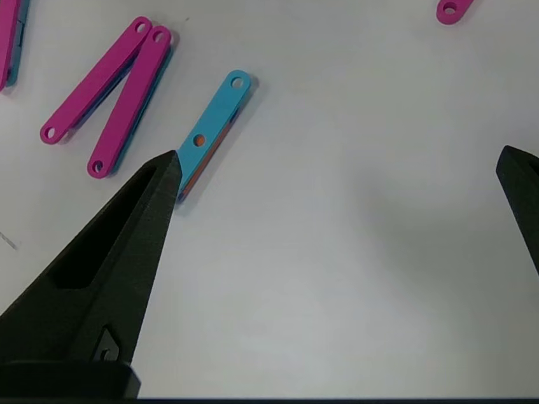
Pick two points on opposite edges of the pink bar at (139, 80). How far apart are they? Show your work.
True size ≈ 12.8 cm
Endpoints: (95, 177), (165, 27)
Size in pixels = √((165 − 95)² + (177 − 27)²) = 166 px
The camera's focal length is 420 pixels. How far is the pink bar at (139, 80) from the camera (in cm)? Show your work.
Distance from the camera = focal length × true size / size in pixels = 420 × 12.8 / 166 = 32.4 cm
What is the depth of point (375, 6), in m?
0.30
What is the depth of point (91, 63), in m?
0.35
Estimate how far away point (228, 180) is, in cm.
30.0
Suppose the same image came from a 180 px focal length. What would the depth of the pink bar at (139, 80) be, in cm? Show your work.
Distance from the camera = focal length × true size / size in pixels = 180 × 12.8 / 166 = 13.9 cm
